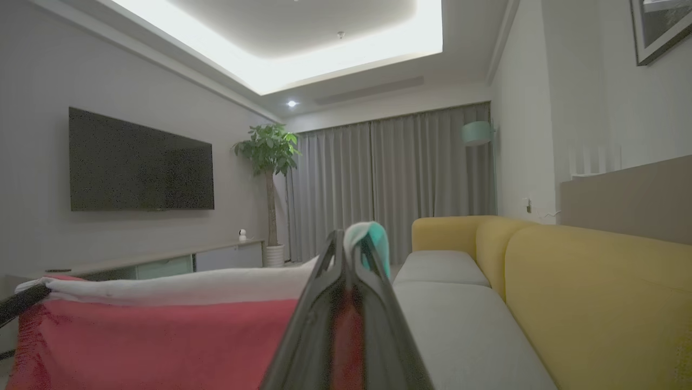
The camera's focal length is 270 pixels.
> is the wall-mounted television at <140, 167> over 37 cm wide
Yes
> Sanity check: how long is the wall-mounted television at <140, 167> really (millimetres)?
Looks like 1206 mm.
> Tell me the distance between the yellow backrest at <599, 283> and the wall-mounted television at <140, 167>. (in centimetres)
Roughly 285.3 cm in a straight line.
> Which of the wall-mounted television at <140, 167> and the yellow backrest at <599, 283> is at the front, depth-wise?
The yellow backrest, I think.
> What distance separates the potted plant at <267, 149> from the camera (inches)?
Maybe 134.1 in.
